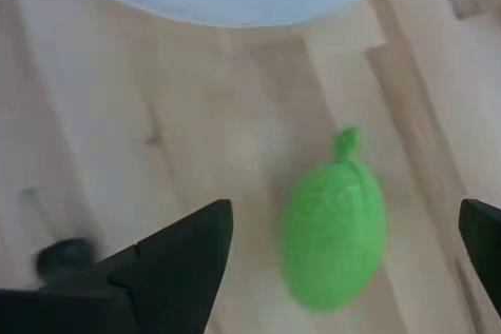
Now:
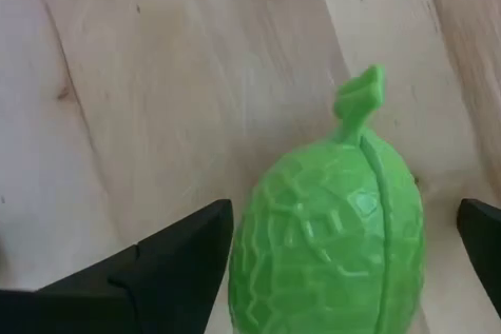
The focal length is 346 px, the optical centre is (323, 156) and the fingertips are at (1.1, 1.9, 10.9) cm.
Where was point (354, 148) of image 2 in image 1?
[346, 166]
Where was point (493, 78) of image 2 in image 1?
[415, 126]
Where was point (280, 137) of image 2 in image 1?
[293, 160]
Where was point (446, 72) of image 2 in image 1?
[389, 123]
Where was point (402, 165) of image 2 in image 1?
[370, 172]
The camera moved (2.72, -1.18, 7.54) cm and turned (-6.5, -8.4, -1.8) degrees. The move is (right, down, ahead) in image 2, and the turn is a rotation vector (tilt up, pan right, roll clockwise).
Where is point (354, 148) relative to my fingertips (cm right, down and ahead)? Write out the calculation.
Match in image 1: (346, 166)
Lens distortion: small
Corrected for the turn = (346, 166) rotated by (6.5, 8.4, 1.8) degrees = (398, 128)
Shift in x = 398 - 354 = 44 px
Pixels from centre = 398 - 323 = 75 px
Depth = (focal length * move right - pixels from centre * move ahead) / shift = (346 * 2.72 - 75 * 7.54) / 44 = (941.12 - 565.5) / 44 = 375.62 / 44 = 8.5 cm
Right of the camera = (x - centre x) * depth / focal length = (354 - 323) * 8.5 / 346 = 0.8 cm
Down from the camera = (y - centre y) * depth / focal length = (148 - 156) * 8.5 / 346 = -0.2 cm
Offset = (right, down, depth) - fingertips = (0.8, -0.2, 8.5) - (1.1, 1.9, 10.9) = (-0.3, -2.1, -2.4) cm
Between the fingers? no
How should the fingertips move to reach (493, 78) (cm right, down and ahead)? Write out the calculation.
Match in image 1: (415, 126)
Lens distortion: small, but the shift is too small to rely on once the turn is undone
Depth ~ 11.1 cm
Right of the camera = (x - centre x) * depth / focal length = (493 - 323) * 11.1 / 346 = 5.5 cm
Down from the camera = (y - centre y) * depth / focal length = (78 - 156) * 11.1 / 346 = -2.5 cm
Offset = (right, down, depth) - fingertips = (5.5, -2.5, 11.1) - (1.1, 1.9, 10.9) = (4.4, -4.4, 0.2) cm
Between the fingers? no
